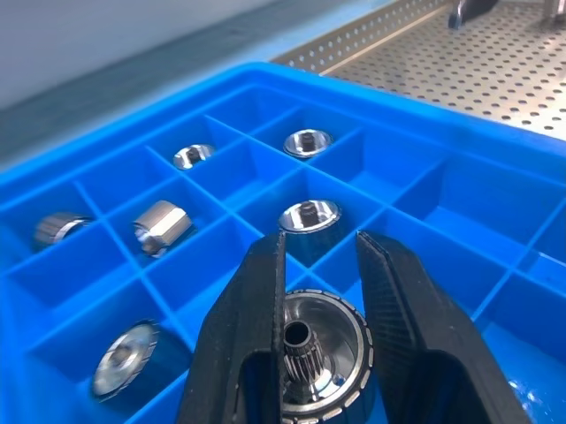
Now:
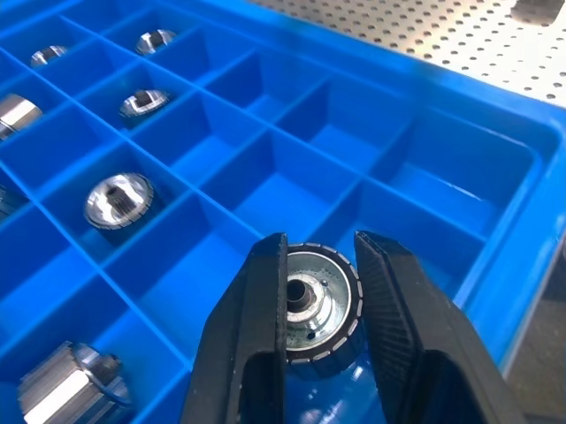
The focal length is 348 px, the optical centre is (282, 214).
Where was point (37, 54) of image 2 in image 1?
[182, 152]
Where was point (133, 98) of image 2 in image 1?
[293, 210]
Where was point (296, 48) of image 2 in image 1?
[515, 160]
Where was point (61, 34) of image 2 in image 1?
[203, 135]
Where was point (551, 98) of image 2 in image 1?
out of view
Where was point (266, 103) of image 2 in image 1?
[448, 219]
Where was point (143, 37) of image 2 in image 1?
[292, 136]
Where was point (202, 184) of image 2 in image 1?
hidden
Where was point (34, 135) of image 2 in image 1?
[185, 253]
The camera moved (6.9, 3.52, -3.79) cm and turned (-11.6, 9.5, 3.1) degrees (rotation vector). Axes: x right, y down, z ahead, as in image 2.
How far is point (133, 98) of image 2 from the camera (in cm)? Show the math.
In image 1: (293, 210)
Lens distortion: small
Corrected for the turn = (293, 210) rotated by (11.6, -9.5, -3.1) degrees = (232, 139)
Shift in x = 232 − 133 = 99 px
Pixels from centre = 232 − 282 = -50 px
Depth = (focal length × move right − pixels from centre × move ahead) ÷ shift = (348 × 6.9 − (-50) × (-3.79)) ÷ 99 = (2401.2 − 189.5) ÷ 99 = 2211.7 ÷ 99 = 22.3 cm
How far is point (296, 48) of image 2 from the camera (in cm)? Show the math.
In image 1: (515, 160)
Lens distortion: small
Corrected for the turn = (515, 160) rotated by (11.6, -9.5, -3.1) degrees = (444, 82)
Shift in x = 444 − 296 = 148 px
Pixels from centre = 444 − 282 = 162 px
Depth = (focal length × move right − pixels from centre × move ahead) ÷ shift = (348 × 6.9 − 162 × (-3.79)) ÷ 148 = (2401.2 − (-613.98)) ÷ 148 = 3015.18 ÷ 148 = 20.4 cm
